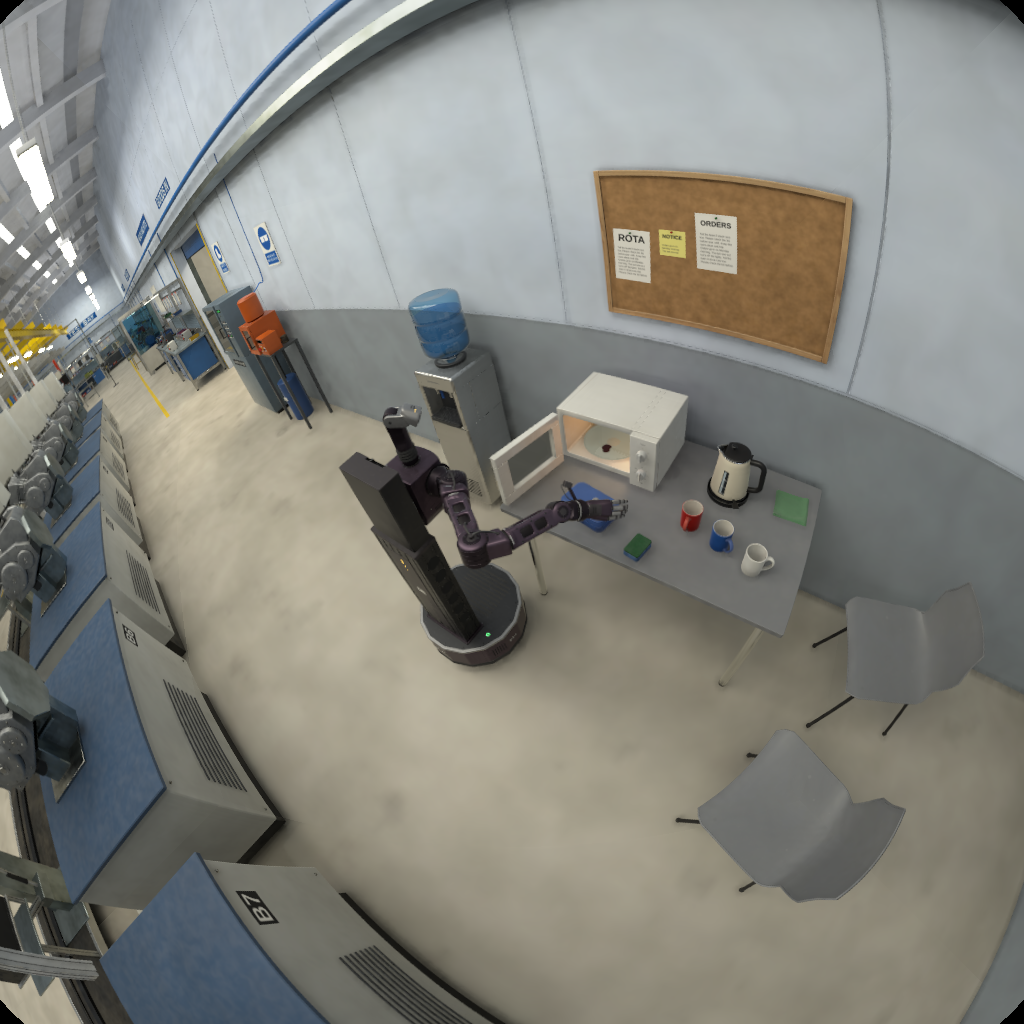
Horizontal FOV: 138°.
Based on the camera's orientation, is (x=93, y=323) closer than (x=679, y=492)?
No

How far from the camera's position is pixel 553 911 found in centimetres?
120.6

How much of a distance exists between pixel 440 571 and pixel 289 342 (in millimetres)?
3263

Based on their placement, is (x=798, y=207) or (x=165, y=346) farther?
(x=165, y=346)

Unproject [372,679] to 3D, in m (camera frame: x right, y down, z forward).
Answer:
(-0.757, 0.909, 2.109)

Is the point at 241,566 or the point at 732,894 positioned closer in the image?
the point at 732,894

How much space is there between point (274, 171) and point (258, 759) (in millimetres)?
3909

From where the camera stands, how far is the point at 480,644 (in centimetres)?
189.1

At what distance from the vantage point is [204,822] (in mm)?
1055

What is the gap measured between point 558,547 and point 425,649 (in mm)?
959

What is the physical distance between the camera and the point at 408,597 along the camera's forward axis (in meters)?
2.438

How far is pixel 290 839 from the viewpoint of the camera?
1.513 metres

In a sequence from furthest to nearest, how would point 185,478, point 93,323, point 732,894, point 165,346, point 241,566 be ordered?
point 93,323 → point 165,346 → point 185,478 → point 241,566 → point 732,894

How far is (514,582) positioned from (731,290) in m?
1.611

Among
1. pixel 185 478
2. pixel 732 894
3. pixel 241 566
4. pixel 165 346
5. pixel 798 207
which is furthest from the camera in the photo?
pixel 165 346

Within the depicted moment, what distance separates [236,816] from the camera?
3.905ft

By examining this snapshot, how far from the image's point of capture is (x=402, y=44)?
1.017 meters

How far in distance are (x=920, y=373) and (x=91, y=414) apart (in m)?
10.271

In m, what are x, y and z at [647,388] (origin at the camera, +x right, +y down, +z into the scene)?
(0.576, -0.525, 1.700)

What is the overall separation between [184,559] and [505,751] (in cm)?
334.1

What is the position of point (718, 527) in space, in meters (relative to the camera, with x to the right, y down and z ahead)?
(0.749, 0.056, 1.424)

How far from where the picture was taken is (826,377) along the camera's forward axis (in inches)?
47.19

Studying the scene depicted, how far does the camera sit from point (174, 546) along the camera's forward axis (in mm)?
3267
